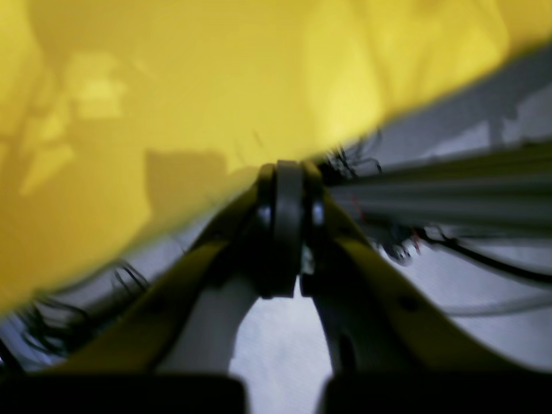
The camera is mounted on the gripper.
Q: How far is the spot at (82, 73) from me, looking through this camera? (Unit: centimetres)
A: 15.3 centimetres.
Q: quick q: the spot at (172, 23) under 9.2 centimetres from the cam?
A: No.
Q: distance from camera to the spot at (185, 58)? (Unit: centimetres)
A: 16.3 centimetres.
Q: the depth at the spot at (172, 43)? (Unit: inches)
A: 6.3 inches.
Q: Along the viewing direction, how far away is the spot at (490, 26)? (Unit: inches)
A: 8.1 inches.
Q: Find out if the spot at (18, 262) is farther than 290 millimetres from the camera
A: No.
